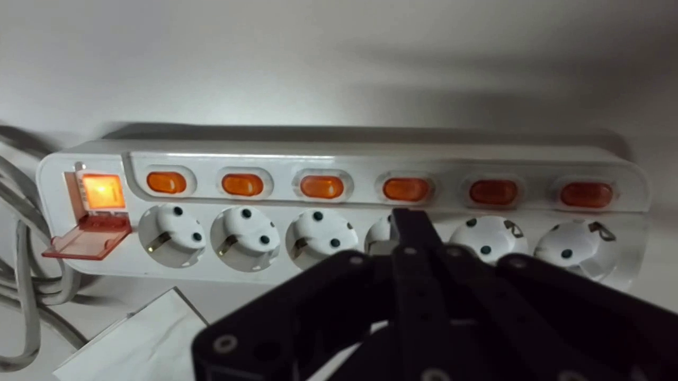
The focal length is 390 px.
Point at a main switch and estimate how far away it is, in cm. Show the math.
Location: (104, 191)
Endpoints: (84, 191), (121, 190)
Apparent size = √((121 − 84)² + (191 − 190)²) = 37 px
Actual size ≈ 2.1 cm
Depth = focal length × actual size / apparent size = 390 × 2.1 / 37 = 22.1 cm
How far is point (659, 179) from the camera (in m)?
0.215
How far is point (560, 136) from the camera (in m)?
0.212
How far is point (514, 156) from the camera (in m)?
0.188
